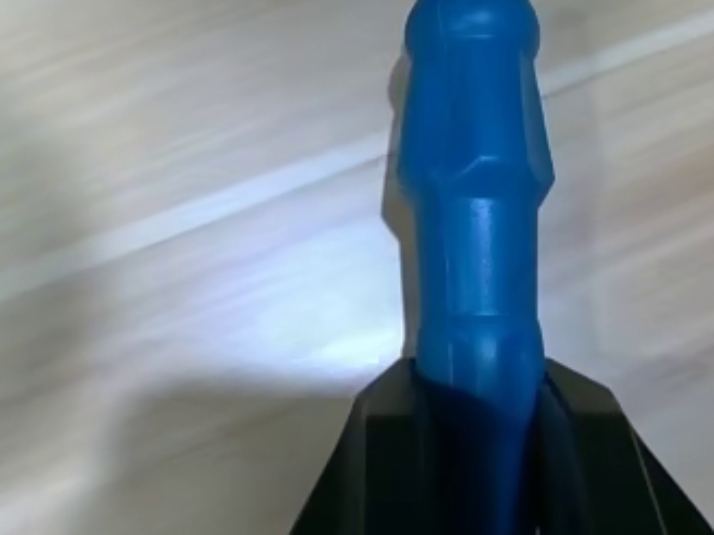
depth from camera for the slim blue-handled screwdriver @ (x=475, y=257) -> I'd estimate 11.9 cm.
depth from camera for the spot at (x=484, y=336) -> I'd estimate 11.7 cm.
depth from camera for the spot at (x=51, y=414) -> I'd estimate 14.6 cm.
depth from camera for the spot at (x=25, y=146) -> I'd estimate 15.5 cm.
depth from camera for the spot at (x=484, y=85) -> I'd estimate 12.4 cm.
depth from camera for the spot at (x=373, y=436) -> I'd estimate 10.5 cm.
